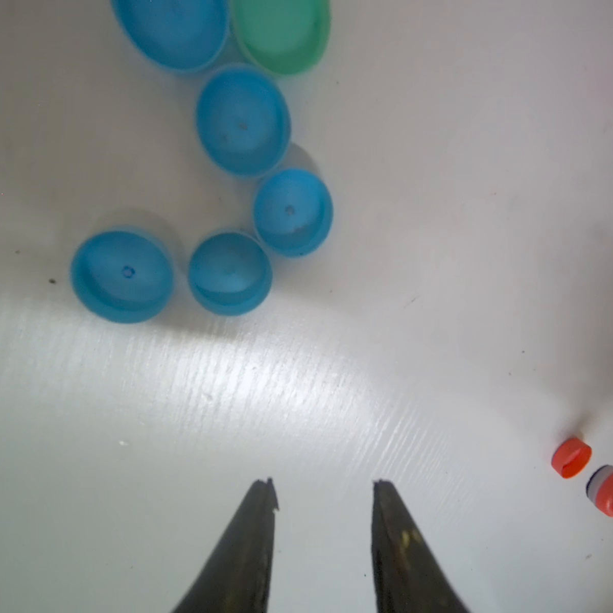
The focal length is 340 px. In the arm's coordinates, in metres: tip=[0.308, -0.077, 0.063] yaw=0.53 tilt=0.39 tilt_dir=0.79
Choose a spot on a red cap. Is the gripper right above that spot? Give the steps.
Red cap: pixel (571, 456)
Where the gripper would land: (278, 393)
Gap right in the image ~ 0.188 m
Gap up in the image ~ -0.086 m
Image right, in the arm's axes = (cos(yaw), sin(yaw)) = (cos(0.53), sin(0.53)) = (0.863, 0.506)
Image up, in the arm's axes = (-sin(yaw), cos(yaw)) = (-0.506, 0.863)
Move = gap right * image right + gap up * image up = 0.188 * (0.863, 0.506) + (-0.086) * (-0.506, 0.863) = (0.206, 0.021) m
Goal = tip + move = (0.308, -0.077) + (0.206, 0.021) = (0.514, -0.056) m
Length of the move = sqrt(0.206**2 + 0.021**2) = 0.207 m
Lined up (within 0.02 m)? 0.207 >= 0.02, so no
